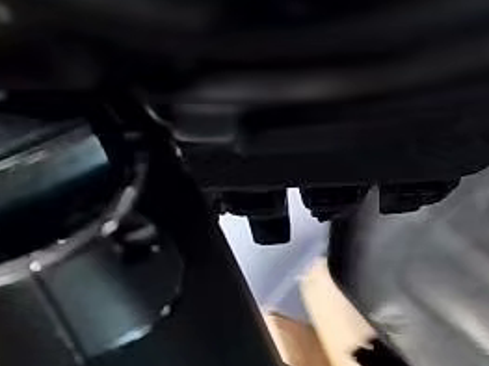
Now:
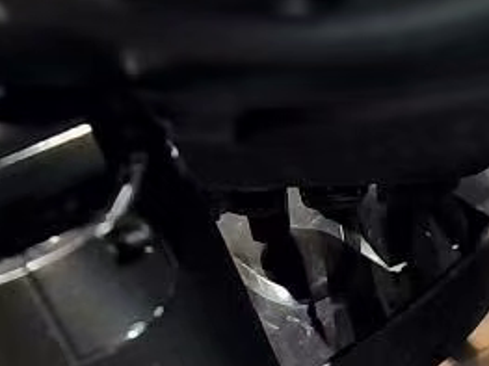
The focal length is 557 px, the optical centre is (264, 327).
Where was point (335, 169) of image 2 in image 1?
on the gripper
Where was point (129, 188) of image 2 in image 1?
on the gripper
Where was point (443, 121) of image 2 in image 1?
on the gripper
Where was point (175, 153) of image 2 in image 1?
on the gripper
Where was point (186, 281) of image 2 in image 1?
on the gripper
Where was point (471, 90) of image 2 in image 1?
on the gripper
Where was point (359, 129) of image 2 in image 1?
on the gripper
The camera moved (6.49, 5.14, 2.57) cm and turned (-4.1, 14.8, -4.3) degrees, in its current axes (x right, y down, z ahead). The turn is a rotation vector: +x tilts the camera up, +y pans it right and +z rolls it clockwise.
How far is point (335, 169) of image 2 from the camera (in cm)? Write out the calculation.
In image 1: it moves with the camera, so can't triangulate
Depth by eye ≈ 7.3 cm
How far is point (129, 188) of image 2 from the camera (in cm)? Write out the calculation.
In image 1: it moves with the camera, so can't triangulate
Depth by eye ≈ 5.7 cm
